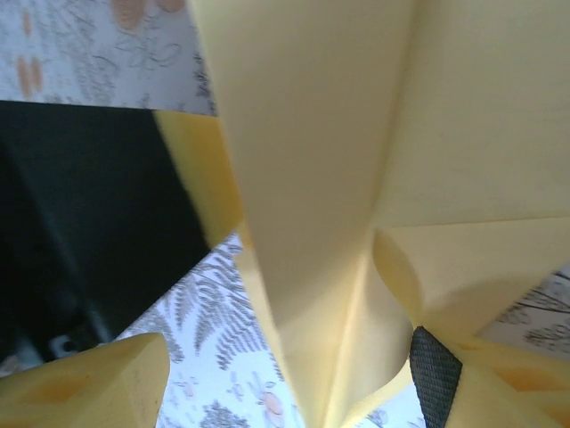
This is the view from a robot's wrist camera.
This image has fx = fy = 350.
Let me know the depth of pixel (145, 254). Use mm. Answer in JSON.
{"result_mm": 82}
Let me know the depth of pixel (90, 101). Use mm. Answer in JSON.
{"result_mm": 224}
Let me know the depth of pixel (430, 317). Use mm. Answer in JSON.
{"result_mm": 97}
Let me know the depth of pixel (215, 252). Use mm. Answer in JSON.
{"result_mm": 161}
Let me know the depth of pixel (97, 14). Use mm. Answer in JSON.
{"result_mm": 194}
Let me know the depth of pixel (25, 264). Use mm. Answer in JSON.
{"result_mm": 80}
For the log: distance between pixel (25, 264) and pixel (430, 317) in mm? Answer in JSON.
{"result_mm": 104}
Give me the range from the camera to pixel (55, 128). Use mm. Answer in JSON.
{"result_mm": 72}
